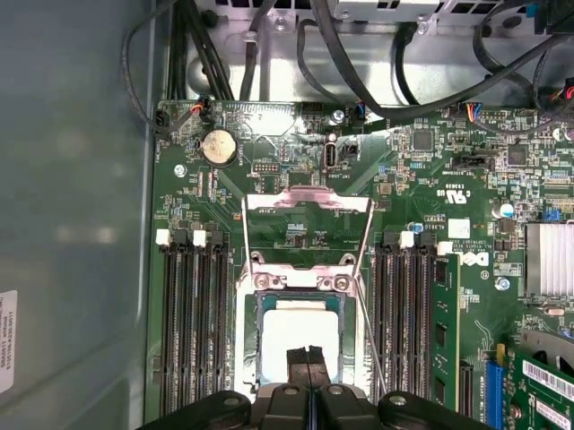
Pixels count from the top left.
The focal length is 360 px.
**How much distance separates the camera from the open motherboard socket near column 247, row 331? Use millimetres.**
209 millimetres

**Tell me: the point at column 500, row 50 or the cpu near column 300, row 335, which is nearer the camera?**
The cpu near column 300, row 335

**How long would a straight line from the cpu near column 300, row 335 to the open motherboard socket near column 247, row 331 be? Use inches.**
1.2 inches

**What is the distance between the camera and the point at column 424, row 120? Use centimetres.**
21.6 centimetres

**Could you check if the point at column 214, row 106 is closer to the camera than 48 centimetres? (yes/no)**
Yes

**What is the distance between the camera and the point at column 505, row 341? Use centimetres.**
21.1 centimetres

